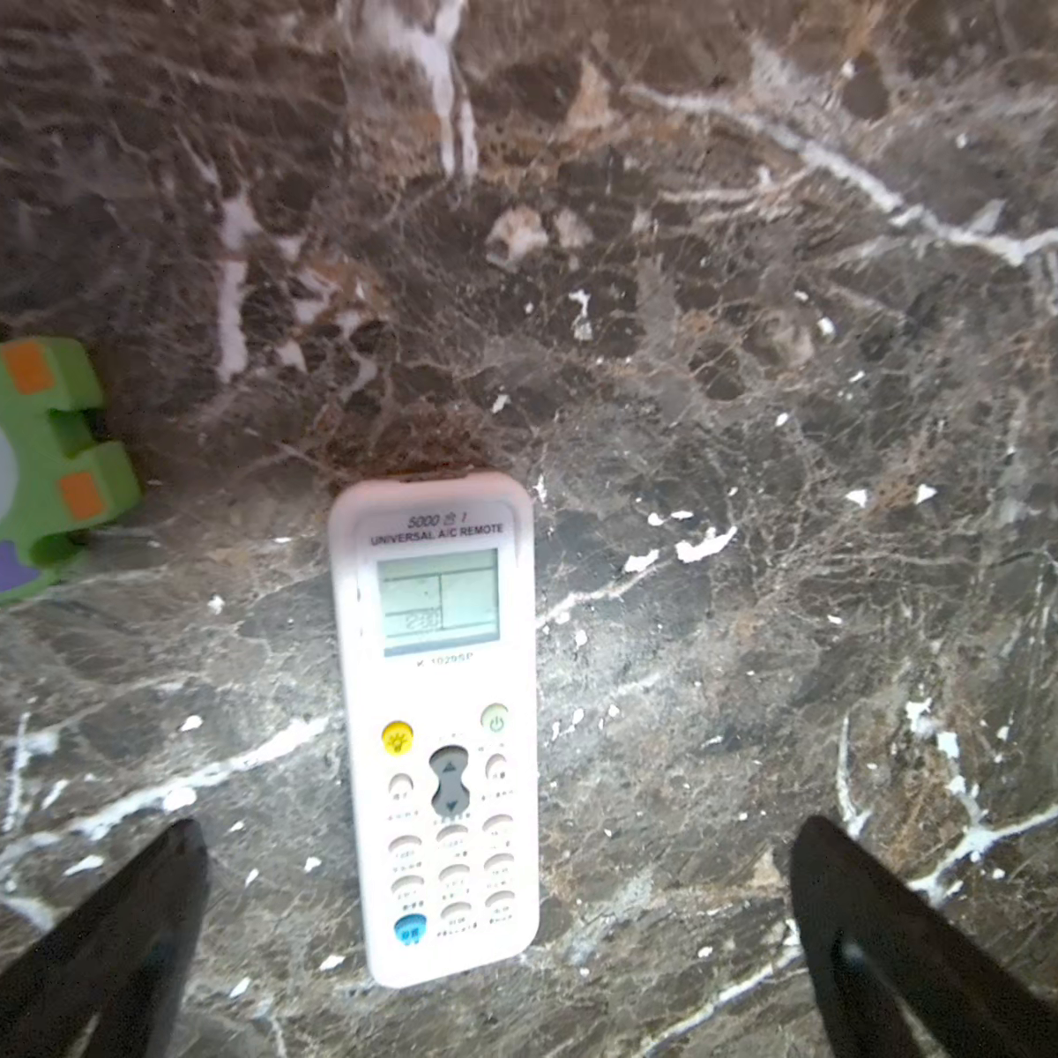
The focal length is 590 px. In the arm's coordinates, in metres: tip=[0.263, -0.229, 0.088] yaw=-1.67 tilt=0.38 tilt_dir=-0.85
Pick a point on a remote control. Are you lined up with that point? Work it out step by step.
Remote control: pixel (440, 733)
Going straight down, the gripper lands at: (427, 679)
Offset right in the picture ≈ 0.003 m
Offset up in the picture ≈ -0.015 m
Picture right, in the arm's axes = (cos(yaw), sin(yaw)) = (cos(-1.67), sin(-1.67)) = (-0.099, -0.995)
Picture up, in the arm's axes = (-sin(yaw), cos(yaw)) = (0.995, -0.099)
Move = offset right · picture right + offset up · picture up = 0.003 · (-0.099, -0.995) + (-0.015) · (0.995, -0.099) = (-0.015, -0.002) m
Target = tip + move = (0.263, -0.229) + (-0.015, -0.002) = (0.248, -0.231) m
Distance to move = √((-0.015)² + (-0.002)²) = 0.015 m
Lined up (within 0.02 m)? 0.015 < 0.02, so yes
